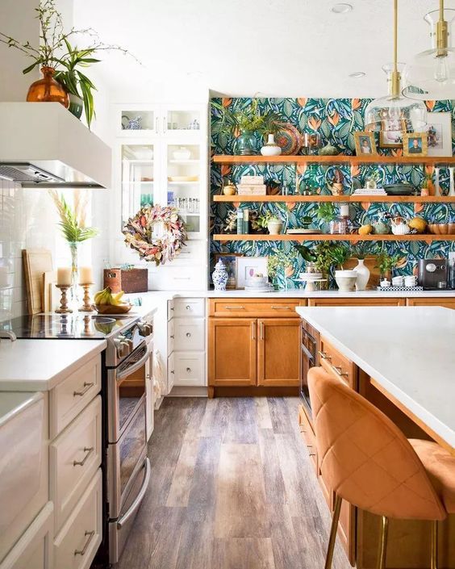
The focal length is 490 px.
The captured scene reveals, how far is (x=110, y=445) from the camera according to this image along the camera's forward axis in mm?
1980

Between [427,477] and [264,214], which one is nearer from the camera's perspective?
[427,477]

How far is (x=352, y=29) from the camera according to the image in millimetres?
3395

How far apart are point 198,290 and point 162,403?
3.67ft

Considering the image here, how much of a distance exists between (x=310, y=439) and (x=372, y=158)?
2957 millimetres

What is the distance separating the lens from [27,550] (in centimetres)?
122

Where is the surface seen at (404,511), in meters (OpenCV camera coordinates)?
(0.45, 0.58, 1.25)

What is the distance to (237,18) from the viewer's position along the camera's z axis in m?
3.24

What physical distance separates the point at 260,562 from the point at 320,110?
165 inches

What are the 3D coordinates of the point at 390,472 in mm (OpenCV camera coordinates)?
(412, 476, 1235)

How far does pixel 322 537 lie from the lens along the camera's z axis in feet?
7.00

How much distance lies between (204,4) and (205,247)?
2.12m

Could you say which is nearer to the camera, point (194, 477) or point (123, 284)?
point (194, 477)

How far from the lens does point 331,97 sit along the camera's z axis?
486 centimetres

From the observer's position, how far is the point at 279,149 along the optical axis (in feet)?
15.2

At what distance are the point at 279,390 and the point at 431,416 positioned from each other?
3409 millimetres

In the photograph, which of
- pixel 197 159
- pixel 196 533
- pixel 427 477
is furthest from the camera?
pixel 197 159

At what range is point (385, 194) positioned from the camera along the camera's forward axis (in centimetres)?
471

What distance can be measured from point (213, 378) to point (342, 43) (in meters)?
2.86

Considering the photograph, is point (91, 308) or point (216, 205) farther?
point (216, 205)

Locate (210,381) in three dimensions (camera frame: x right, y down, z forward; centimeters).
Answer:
(-14, 85, 427)

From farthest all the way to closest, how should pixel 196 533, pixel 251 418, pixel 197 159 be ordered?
1. pixel 197 159
2. pixel 251 418
3. pixel 196 533

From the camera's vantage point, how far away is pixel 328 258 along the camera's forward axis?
480 centimetres
